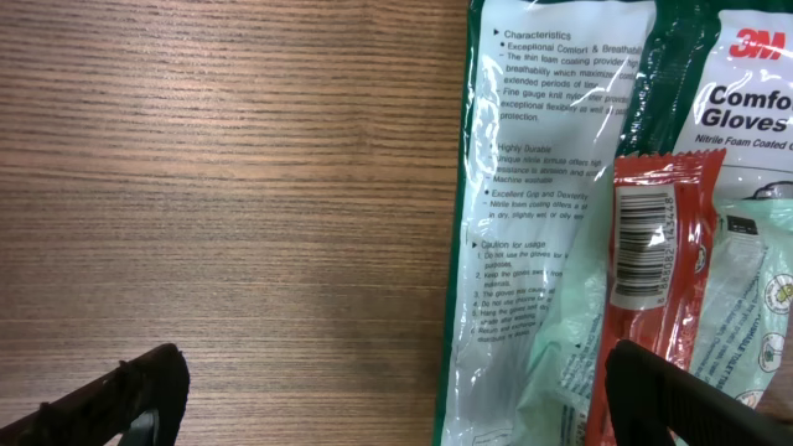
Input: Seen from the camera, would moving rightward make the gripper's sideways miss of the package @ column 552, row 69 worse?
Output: No
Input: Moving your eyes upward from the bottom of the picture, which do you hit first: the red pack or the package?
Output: The red pack
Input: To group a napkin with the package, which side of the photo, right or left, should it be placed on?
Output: Right
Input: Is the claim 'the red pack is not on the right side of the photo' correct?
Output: No
